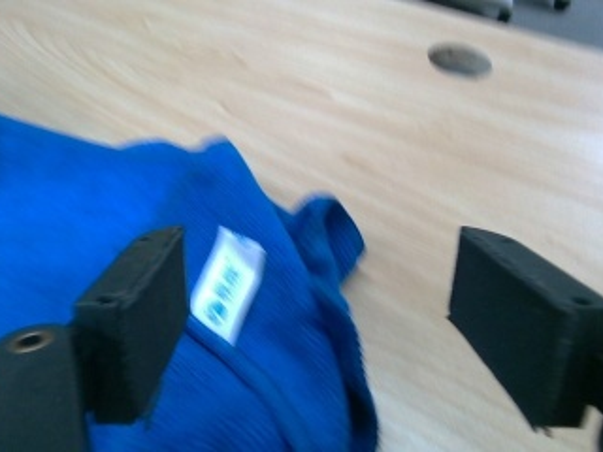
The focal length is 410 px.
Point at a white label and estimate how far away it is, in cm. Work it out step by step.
Pixel: (225, 290)
Edge pixels: (209, 327), (247, 237)
Span in the image = sqrt((247 - 209)^2 + (327 - 237)^2) = 98 px
Real span ≈ 4.4 cm
Depth = focal length * real span / span in the image = 410 * 4.4 / 98 = 18.4 cm
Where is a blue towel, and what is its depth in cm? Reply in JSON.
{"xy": [19, 202], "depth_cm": 20.8}
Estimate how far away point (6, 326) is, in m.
0.17
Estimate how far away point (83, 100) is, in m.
0.27
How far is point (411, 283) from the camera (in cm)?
19.1
